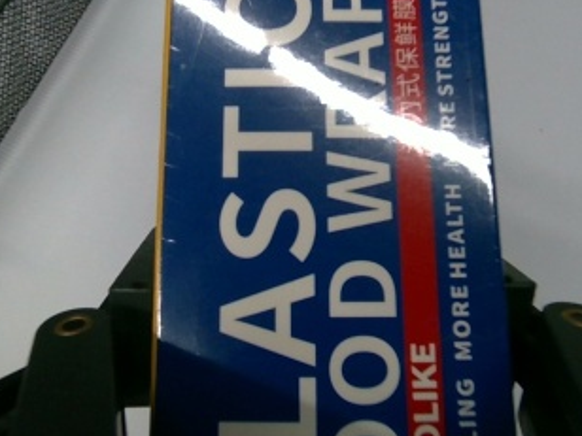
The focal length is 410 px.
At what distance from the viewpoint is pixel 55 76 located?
25.9cm

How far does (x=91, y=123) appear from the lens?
25.0cm

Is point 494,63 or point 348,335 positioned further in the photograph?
point 494,63

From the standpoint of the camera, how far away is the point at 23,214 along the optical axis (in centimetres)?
23.8

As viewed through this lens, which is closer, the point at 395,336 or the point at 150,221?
the point at 395,336

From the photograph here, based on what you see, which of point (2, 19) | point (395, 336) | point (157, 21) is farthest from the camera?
point (157, 21)

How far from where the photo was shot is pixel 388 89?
6.5 centimetres

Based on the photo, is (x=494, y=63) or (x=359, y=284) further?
(x=494, y=63)

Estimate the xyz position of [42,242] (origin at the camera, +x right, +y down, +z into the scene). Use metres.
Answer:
(-0.147, 0.015, 0.234)

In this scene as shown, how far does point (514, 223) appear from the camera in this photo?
223 mm

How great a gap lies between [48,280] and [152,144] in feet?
0.326

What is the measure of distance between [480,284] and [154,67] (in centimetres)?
25.2

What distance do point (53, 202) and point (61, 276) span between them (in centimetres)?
4.6

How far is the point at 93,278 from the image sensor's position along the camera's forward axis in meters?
0.228

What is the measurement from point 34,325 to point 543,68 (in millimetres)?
323

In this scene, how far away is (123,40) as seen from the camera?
0.263 metres

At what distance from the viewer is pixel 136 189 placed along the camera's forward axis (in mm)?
239

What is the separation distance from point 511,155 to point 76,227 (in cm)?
25.0

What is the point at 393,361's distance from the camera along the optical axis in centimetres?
5.6

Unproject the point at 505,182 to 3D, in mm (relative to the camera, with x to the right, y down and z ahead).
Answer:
(115, -19, 227)

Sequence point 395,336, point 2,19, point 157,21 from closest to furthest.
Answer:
point 395,336 < point 2,19 < point 157,21

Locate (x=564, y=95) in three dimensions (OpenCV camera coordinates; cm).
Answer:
(15.2, -6.9, 23.7)

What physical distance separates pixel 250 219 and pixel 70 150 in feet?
0.754
